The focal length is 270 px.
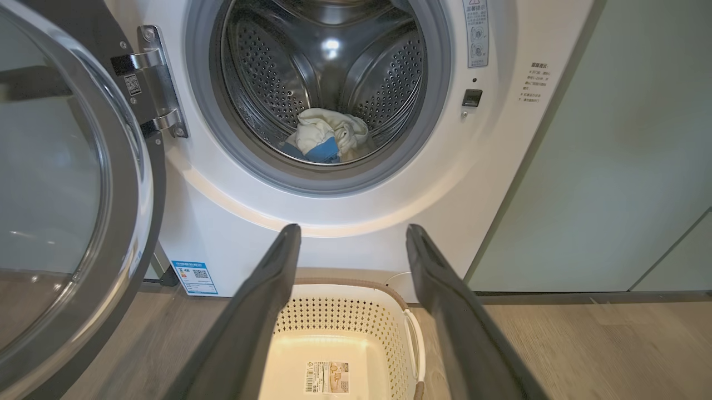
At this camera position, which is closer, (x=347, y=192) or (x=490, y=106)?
(x=490, y=106)

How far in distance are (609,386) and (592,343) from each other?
0.310 ft

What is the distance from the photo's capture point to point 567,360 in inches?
21.55

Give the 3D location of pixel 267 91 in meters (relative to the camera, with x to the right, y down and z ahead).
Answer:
(-0.194, -0.221, 0.602)

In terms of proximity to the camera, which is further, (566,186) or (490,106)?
(566,186)

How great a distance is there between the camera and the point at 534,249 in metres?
0.505

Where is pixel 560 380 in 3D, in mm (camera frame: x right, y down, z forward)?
(402, 372, 515)

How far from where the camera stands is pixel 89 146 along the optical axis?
251mm

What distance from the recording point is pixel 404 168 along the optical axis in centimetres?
42.2

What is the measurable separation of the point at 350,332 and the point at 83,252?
0.457m

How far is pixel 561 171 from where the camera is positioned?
1.336ft

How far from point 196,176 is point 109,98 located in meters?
0.224

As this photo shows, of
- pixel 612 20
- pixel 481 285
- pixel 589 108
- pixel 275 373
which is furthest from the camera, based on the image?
pixel 481 285

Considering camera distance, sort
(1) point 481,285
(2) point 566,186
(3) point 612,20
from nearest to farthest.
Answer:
(3) point 612,20, (2) point 566,186, (1) point 481,285

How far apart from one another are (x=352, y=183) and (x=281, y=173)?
0.113 meters

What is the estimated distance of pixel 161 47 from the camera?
0.314m

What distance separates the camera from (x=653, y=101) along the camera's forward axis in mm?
344

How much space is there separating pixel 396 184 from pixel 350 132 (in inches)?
7.47

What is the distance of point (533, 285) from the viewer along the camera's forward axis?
57.7cm

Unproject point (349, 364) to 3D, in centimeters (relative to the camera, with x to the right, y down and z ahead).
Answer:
(-1.2, 33.0, 51.7)

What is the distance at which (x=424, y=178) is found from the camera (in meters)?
0.427

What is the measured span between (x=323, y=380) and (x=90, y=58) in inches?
21.56

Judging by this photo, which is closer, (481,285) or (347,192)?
(347,192)
